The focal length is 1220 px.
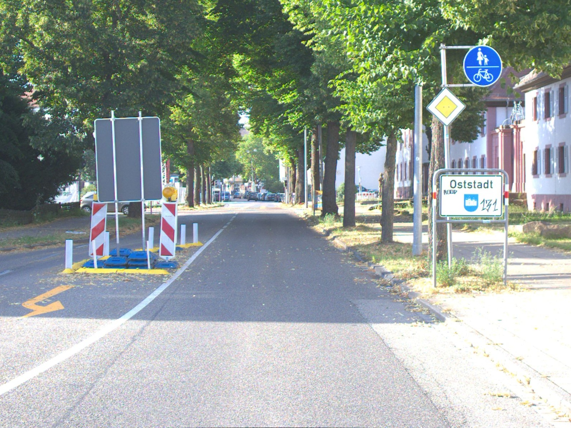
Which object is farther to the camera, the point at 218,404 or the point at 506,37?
the point at 506,37

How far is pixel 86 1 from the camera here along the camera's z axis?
3773cm

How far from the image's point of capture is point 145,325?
1387 cm

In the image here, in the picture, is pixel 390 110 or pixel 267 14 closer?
pixel 390 110

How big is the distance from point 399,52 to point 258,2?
33.1 metres

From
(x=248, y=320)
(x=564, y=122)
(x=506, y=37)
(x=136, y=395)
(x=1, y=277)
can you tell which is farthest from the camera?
(x=564, y=122)

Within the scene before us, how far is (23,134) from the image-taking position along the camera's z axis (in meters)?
53.4

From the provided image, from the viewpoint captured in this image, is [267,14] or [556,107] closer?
[267,14]

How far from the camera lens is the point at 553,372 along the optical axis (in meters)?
10.3

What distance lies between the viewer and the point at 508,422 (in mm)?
8440

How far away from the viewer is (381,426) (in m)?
8.19

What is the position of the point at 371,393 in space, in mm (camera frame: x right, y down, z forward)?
(670, 1386, 9509)

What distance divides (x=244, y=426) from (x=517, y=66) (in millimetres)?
15048

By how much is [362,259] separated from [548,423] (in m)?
17.7

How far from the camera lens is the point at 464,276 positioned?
1903 centimetres

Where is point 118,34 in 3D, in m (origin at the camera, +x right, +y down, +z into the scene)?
(-5.45, -5.84, 39.87)

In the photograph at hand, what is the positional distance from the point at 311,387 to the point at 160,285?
9892 mm

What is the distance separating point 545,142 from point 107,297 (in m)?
54.6

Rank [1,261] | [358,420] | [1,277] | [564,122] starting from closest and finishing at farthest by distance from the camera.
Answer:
[358,420] < [1,277] < [1,261] < [564,122]

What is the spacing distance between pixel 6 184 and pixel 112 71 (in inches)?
529

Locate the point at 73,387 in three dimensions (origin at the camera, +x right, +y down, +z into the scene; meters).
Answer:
(-1.66, 1.36, 9.57)

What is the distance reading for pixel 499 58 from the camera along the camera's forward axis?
17732mm

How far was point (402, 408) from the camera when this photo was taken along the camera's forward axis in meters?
8.81
